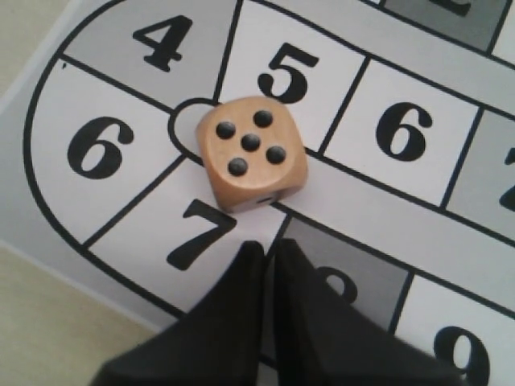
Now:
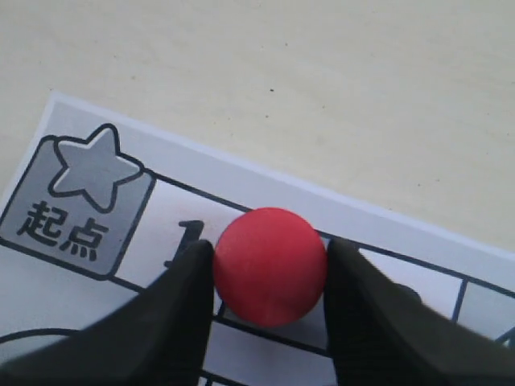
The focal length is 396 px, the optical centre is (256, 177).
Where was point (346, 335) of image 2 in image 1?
on the gripper
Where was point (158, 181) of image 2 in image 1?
out of view
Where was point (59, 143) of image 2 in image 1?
out of view
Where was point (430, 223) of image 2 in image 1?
out of view
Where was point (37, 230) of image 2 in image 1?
out of view
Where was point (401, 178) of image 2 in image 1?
out of view
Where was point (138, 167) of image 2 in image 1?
out of view
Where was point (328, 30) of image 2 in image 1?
out of view
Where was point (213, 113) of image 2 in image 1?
out of view
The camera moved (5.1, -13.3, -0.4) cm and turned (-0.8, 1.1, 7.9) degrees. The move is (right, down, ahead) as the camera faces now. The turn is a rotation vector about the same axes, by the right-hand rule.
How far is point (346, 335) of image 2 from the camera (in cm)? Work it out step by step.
In image 1: it moves with the camera, so can't triangulate
Estimated depth ~ 9.3 cm
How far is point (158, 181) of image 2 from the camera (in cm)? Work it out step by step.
In image 1: out of view, so can't triangulate
Estimated depth ~ 17.3 cm
